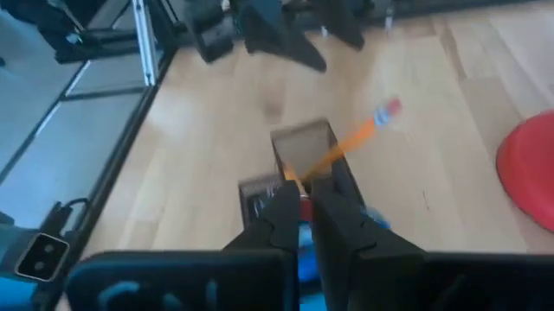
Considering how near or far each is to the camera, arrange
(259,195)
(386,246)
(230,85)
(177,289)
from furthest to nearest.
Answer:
(230,85) → (259,195) → (386,246) → (177,289)

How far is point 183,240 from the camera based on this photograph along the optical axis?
32.4 centimetres

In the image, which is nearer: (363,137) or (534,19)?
(363,137)

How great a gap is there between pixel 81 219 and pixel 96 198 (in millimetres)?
32

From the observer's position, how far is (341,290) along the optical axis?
7.0 centimetres

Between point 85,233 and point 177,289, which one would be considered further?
point 85,233

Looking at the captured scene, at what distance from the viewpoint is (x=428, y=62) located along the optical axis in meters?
0.421

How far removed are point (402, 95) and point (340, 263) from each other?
0.378 m

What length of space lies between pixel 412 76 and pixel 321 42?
17.2cm

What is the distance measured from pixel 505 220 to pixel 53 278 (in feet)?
1.568

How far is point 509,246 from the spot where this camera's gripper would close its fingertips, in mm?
262

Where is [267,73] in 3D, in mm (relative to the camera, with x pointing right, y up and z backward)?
(-14, 140, -477)

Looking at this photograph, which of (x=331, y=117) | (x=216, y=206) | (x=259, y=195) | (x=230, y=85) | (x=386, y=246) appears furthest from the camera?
(x=230, y=85)

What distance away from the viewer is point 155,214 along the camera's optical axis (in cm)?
35.3

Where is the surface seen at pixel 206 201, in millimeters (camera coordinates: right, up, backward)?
(-87, -57, -349)

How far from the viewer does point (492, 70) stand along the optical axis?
388 millimetres

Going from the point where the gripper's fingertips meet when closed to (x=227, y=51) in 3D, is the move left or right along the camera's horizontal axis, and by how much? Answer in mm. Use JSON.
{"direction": "left", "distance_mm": 58}

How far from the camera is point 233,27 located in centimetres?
24.6

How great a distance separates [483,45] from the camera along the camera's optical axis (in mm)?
421

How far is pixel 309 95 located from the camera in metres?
0.426

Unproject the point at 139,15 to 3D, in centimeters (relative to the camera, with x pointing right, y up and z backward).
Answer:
(-24.4, 25.1, -49.9)

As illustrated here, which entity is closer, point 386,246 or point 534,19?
point 386,246

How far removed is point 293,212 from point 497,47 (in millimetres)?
495

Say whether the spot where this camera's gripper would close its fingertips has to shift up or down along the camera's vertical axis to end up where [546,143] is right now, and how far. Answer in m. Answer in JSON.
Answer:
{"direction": "up", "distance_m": 0.031}

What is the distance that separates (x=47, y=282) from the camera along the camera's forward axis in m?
0.304

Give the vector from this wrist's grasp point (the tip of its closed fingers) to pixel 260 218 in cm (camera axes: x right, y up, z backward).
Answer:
(-1.5, 0.2, 3.4)

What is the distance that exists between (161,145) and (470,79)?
1.487ft
